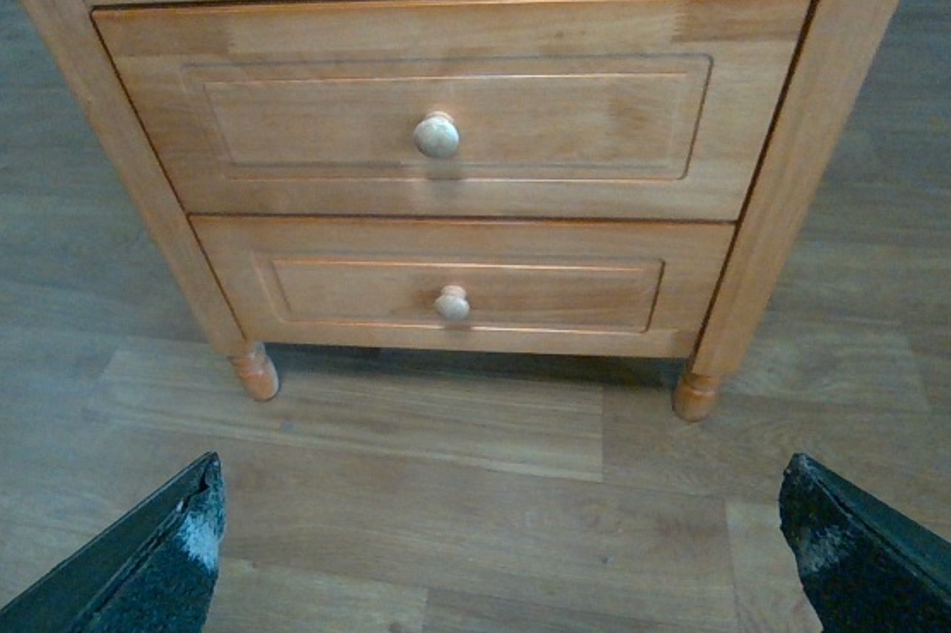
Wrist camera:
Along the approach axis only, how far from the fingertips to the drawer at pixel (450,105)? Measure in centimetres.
Around 31.9 cm forward.
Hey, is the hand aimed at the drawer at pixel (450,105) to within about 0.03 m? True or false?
true
